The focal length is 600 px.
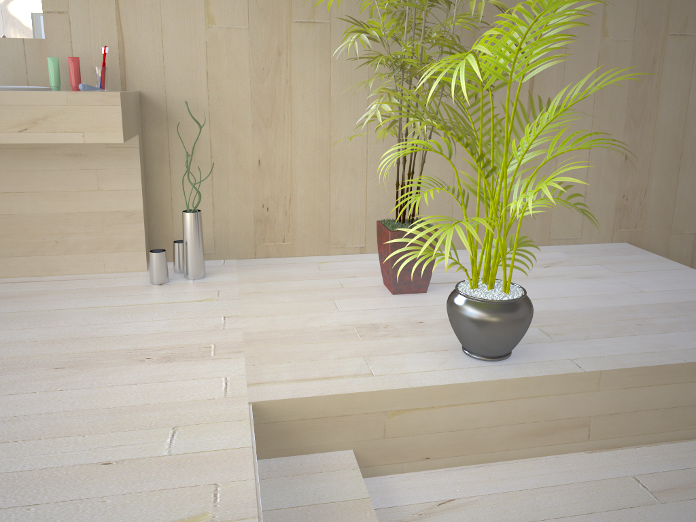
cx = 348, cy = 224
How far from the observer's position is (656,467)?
5.72 ft

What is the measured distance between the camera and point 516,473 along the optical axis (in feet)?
5.60

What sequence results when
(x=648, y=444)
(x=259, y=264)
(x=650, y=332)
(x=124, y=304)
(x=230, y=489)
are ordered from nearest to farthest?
(x=230, y=489) → (x=648, y=444) → (x=650, y=332) → (x=124, y=304) → (x=259, y=264)

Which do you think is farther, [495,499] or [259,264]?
[259,264]

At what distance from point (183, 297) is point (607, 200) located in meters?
2.22

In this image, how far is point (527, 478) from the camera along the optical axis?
169cm

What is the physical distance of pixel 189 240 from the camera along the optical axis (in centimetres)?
250

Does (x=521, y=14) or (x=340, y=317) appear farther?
(x=521, y=14)

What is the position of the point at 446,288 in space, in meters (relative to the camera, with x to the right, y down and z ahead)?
(0.40, 0.26, 2.47)

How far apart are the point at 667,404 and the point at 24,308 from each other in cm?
220

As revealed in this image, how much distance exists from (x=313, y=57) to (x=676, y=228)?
219cm

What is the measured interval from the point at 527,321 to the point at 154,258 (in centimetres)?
149

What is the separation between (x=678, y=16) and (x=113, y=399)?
10.2 feet

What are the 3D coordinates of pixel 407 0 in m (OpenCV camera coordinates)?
(0.22, -0.85, 2.28)

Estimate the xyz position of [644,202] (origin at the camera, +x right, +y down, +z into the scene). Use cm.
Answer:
(159, -12, 323)

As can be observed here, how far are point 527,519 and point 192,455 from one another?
0.85m

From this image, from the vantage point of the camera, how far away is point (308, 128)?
279 centimetres

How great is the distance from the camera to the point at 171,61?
8.55 feet

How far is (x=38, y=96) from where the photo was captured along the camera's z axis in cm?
205

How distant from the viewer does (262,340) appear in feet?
6.36

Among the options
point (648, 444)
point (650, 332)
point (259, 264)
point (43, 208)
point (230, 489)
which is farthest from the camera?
point (259, 264)

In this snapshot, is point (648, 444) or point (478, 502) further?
point (648, 444)

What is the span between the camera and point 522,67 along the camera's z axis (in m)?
2.93
